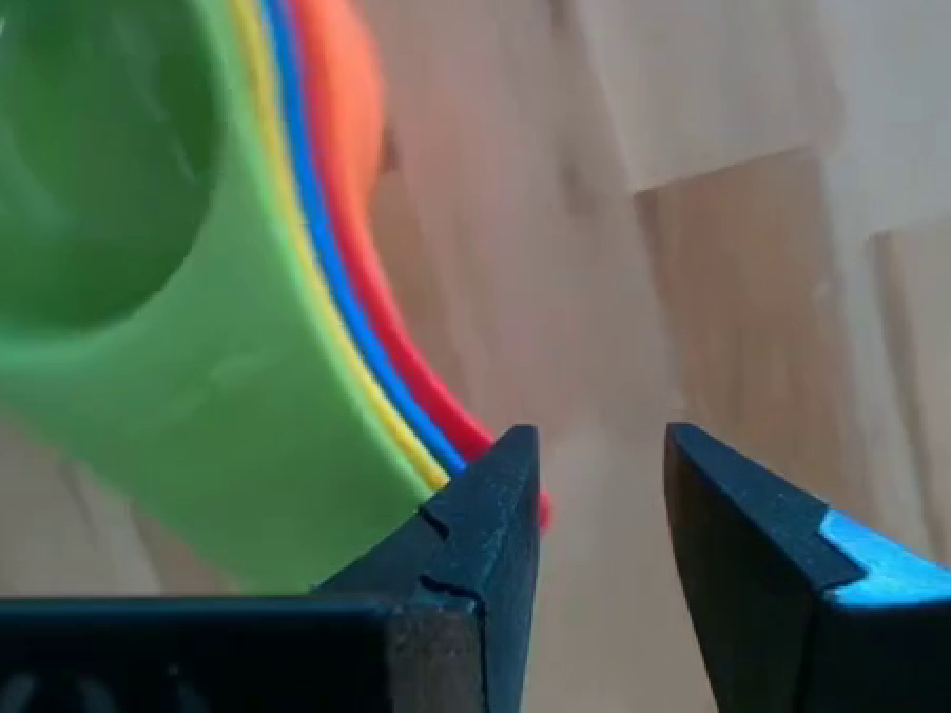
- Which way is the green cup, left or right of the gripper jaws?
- Aligning the TCP with the green cup requires a shift to the left.
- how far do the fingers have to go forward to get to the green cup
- The remaining forward travel before the fingers are even with the green cup is 5.9 cm.
